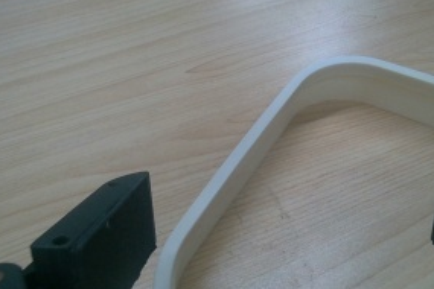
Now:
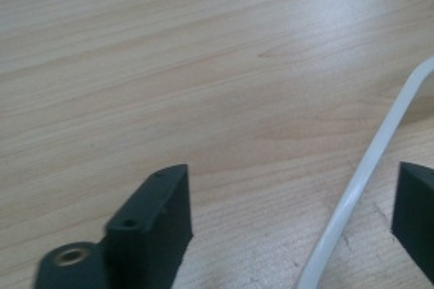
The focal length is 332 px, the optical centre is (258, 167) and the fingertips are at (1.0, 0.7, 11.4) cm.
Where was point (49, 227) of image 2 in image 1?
out of view
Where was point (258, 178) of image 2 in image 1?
[171, 171]
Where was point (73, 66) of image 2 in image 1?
[25, 86]
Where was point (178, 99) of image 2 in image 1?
[112, 110]
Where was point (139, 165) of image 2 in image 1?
[71, 164]
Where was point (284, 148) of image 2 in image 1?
[197, 146]
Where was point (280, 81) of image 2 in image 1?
[202, 91]
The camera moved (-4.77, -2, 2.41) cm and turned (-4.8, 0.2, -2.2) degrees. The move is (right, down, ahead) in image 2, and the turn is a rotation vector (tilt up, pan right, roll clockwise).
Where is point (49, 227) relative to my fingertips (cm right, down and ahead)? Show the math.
In image 1: out of view, so can't triangulate
Depth ≈ 14.4 cm
Right of the camera = (x − centre x) × depth / focal length = (49 − 258) × 14.4 / 332 = -9.1 cm
Down from the camera = (y − centre y) × depth / focal length = (227 − 167) × 14.4 / 332 = 2.6 cm
From the fingertips = (right, down, depth) − fingertips = (-9.1, 2.6, 14.4) − (1.0, 0.7, 11.4) = (-10.1, 1.9, 3.0) cm
Between the fingers? no
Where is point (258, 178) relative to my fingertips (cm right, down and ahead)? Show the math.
In image 1: (171, 171)
Lens distortion: small
With the camera's turn undone = (171, 171) rotated by (4.8, -0.2, 2.2) degrees = (170, 140)
Parallax in x = 170 − 258 = -88 px
Pixels from centre = 170 − 258 = -88 px
Depth = (focal length × move right − pixels from centre × move ahead) / parallax = (332 × (-4.77) − (-88) × 2.41) / (-88) = (-1583.64 − (-212.08)) / (-88) = -1371.56 / (-88) = 15.6 cm
Right of the camera = (x − centre x) × depth / focal length = (258 − 258) × 15.6 / 332 = 0.0 cm
Down from the camera = (y − centre y) × depth / focal length = (178 − 167) × 15.6 / 332 = 0.5 cm
From the fingertips = (right, down, depth) − fingertips = (0.0, 0.5, 15.6) − (1.0, 0.7, 11.4) = (-1.0, -0.2, 4.2) cm
Between the fingers? no
